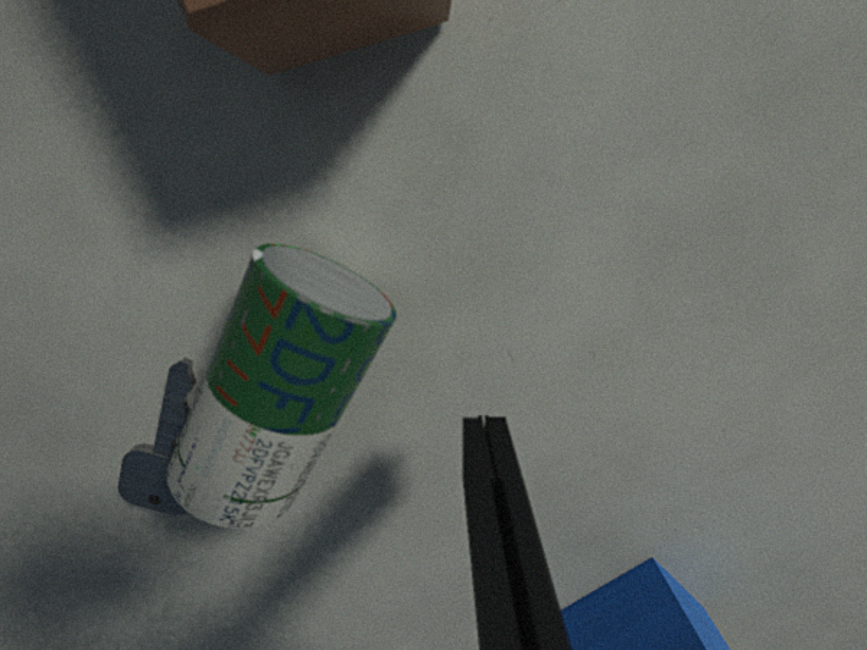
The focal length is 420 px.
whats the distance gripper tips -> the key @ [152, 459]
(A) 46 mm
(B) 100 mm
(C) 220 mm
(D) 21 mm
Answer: (B) 100 mm
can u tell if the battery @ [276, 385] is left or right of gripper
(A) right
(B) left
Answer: (B) left
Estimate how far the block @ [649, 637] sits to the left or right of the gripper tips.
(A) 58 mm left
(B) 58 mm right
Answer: (B) 58 mm right
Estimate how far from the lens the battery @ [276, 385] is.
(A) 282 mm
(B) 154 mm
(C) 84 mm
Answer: (C) 84 mm
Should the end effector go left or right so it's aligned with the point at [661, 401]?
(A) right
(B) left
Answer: (A) right
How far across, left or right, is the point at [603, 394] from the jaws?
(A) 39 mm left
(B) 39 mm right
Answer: (B) 39 mm right
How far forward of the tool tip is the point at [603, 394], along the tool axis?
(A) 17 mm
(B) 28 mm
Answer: (B) 28 mm
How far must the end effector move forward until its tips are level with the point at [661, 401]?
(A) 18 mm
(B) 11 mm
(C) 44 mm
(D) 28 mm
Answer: (D) 28 mm
